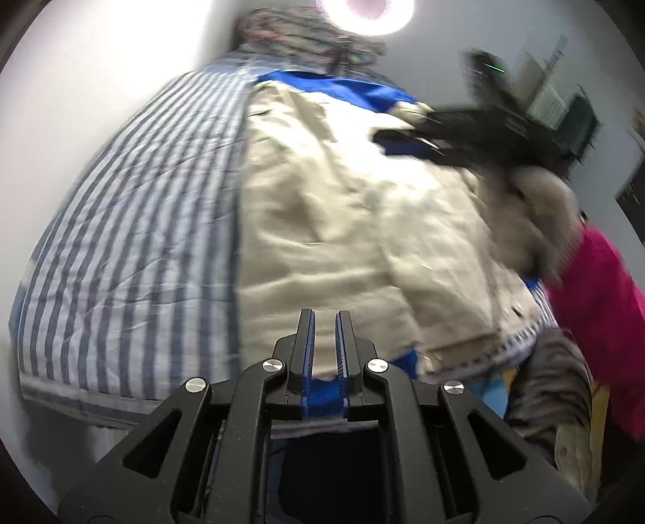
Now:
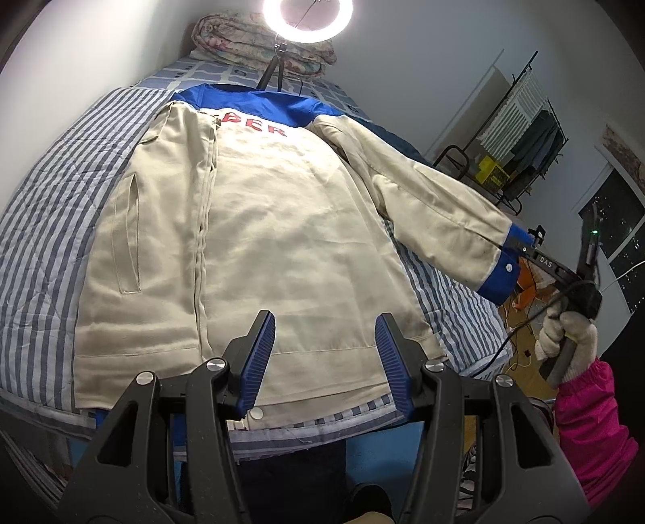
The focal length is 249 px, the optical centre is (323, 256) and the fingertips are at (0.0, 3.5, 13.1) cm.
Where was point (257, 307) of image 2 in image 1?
[419, 262]
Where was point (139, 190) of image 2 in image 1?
[283, 152]
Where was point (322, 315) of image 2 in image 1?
[463, 270]
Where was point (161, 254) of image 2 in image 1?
[325, 209]
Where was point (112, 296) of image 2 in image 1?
[294, 247]
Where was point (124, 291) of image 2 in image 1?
[306, 242]
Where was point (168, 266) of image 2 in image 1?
[337, 221]
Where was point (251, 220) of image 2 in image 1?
[388, 189]
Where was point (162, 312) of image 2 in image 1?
[353, 260]
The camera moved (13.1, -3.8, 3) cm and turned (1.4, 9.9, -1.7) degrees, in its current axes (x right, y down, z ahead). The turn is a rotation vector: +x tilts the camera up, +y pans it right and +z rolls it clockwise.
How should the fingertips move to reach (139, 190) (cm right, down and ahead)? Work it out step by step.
Match in image 1: (283, 152)
Lens distortion: too large to triangulate
Depth ~ 22.5 cm
Right of the camera ~ -21.6 cm
Down from the camera ~ -7.8 cm
Offset = (right, down, depth) - fingertips = (-21.6, -7.8, 22.5) - (0.0, 3.5, 13.1) = (-21.6, -11.3, 9.4) cm
If I closed now, would that point be between the fingertips? no
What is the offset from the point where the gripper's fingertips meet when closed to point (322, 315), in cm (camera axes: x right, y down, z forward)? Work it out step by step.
Match in image 1: (463, 270)
Lens distortion: too large to triangulate
Depth ~ 29.2 cm
Right of the camera ~ -0.1 cm
Down from the camera ~ 7.1 cm
Offset = (right, down, depth) - fingertips = (-0.1, 7.1, 29.2) - (0.0, 3.5, 13.1) = (-0.1, 3.6, 16.1) cm
If I closed now, would that point be between the fingertips? no
